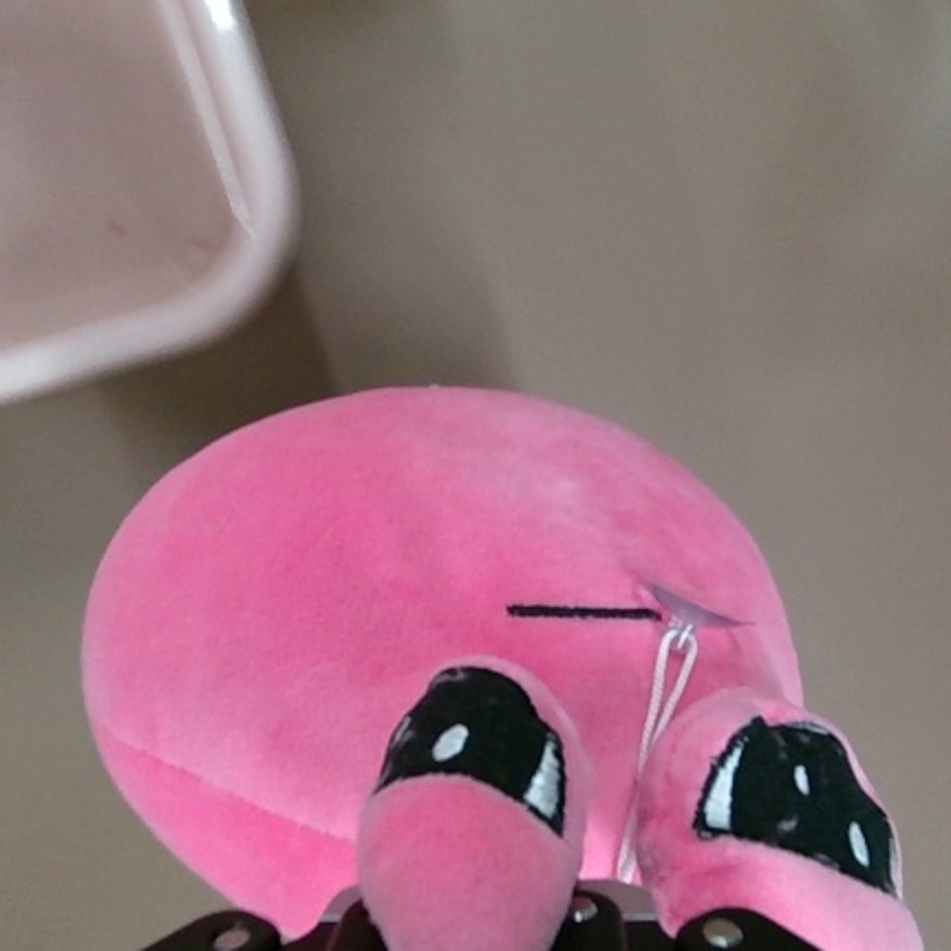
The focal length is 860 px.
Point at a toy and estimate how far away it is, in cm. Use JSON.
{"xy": [435, 640], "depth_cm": 20.1}
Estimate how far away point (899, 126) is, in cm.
49.6
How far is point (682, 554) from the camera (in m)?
0.203
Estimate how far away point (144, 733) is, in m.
0.200
